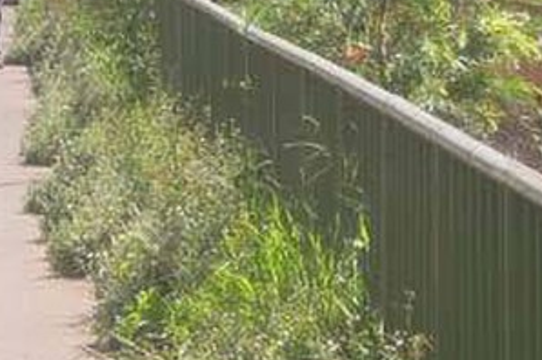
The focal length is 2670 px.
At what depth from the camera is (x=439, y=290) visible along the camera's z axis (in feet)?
24.2

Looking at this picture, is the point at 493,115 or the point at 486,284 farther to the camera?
the point at 493,115

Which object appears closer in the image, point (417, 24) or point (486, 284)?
point (486, 284)

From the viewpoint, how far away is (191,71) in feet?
48.1

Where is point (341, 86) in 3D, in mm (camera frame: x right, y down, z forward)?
(235, -314, 8957)

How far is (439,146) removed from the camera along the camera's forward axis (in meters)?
7.28

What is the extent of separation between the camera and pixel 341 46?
1254 cm

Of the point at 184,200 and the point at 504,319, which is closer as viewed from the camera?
the point at 504,319

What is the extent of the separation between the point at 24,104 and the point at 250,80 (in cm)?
1236

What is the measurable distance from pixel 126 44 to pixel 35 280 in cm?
566

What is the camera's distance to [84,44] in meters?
21.2

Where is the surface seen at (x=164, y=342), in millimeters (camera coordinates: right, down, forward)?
(-406, 621, 10232)

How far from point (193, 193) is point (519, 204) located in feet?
17.1

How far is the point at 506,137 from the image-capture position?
1283 centimetres

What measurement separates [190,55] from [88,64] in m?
5.29

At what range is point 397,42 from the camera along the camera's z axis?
12521 millimetres

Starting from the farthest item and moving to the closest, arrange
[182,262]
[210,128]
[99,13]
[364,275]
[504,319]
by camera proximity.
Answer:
1. [99,13]
2. [210,128]
3. [182,262]
4. [364,275]
5. [504,319]

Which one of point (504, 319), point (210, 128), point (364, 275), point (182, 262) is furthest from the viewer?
point (210, 128)

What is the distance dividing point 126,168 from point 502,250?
24.6 feet

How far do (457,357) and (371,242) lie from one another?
133 centimetres

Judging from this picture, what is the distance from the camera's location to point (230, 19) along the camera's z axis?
501 inches

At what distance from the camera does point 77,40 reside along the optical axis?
2234cm

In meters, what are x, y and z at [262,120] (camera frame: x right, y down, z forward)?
(-0.03, -0.25, 11.21)
